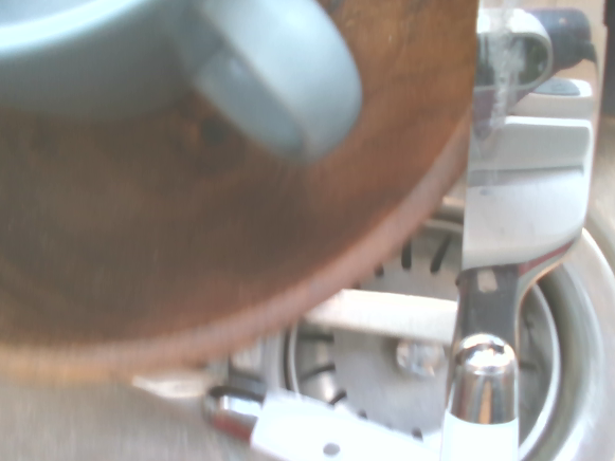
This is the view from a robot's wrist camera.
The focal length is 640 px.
the spot at pixel [248, 282] range from camera ... 14.5 centimeters
the spot at pixel [265, 406] range from camera ... 16.8 centimeters
Euclidean distance the spot at pixel [248, 282] to the spot at pixel [107, 393] ... 5.9 centimeters
depth reading for the spot at pixel [200, 202] ... 17.0 centimeters
line length the spot at pixel [200, 202] to the spot at pixel [265, 406] ... 5.6 centimeters
the spot at pixel [107, 393] range from camera ... 17.5 centimeters
estimated depth of the spot at pixel [593, 342] ... 18.0 centimeters
